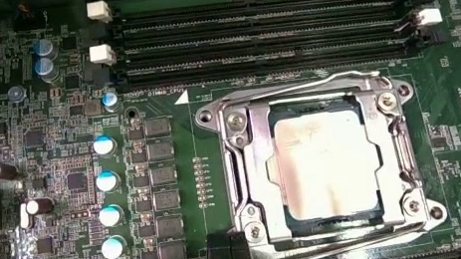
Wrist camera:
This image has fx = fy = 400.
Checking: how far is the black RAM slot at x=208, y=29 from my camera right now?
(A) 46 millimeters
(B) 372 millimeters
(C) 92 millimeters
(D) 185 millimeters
D
